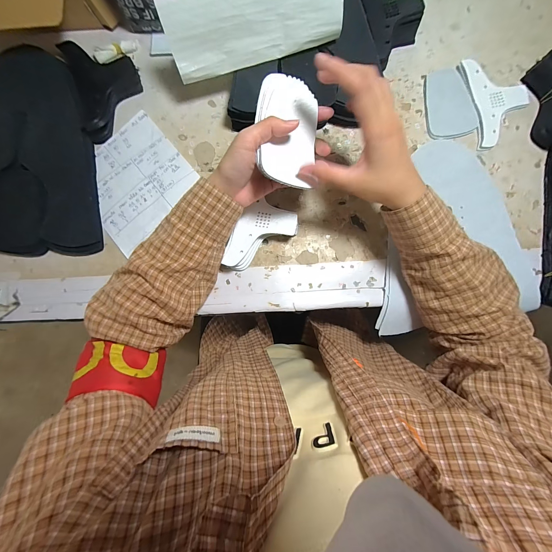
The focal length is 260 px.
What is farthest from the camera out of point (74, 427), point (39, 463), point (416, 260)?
point (416, 260)

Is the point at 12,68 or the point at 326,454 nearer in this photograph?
the point at 326,454

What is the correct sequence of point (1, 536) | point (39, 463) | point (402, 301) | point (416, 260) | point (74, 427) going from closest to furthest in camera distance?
point (1, 536)
point (39, 463)
point (74, 427)
point (416, 260)
point (402, 301)

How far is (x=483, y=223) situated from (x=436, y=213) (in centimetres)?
14.4

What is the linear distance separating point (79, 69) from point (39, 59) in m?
0.056

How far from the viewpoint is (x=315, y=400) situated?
255mm

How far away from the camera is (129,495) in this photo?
0.549ft

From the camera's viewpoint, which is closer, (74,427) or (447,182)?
(74,427)

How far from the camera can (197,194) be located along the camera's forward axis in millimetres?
277

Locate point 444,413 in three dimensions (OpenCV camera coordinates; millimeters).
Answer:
(135, 110, 208)

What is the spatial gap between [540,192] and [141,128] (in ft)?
1.835

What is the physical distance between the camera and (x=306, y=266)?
35.0 cm

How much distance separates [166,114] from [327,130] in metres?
0.230

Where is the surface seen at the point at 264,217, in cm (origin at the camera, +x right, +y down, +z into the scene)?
(-1.6, -7.6, 33.6)

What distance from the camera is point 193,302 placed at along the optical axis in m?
0.312

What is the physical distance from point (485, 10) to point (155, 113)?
1.644 feet

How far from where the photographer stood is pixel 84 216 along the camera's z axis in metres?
0.351

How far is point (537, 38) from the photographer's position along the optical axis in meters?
0.370

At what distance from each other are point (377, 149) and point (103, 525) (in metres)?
0.335

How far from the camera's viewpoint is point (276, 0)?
289mm

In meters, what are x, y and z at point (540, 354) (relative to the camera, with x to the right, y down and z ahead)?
(0.275, 0.082, 0.270)

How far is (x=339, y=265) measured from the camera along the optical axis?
35.0 cm
